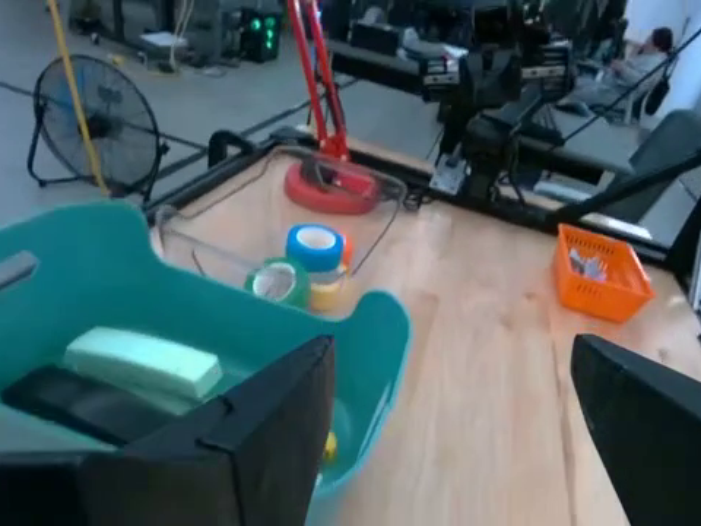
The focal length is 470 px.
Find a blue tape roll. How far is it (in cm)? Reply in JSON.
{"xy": [314, 241], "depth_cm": 50.9}
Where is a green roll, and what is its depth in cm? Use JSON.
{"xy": [279, 282], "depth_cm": 44.4}
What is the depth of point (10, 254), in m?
0.314
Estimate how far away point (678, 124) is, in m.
1.374
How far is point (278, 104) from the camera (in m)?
3.731
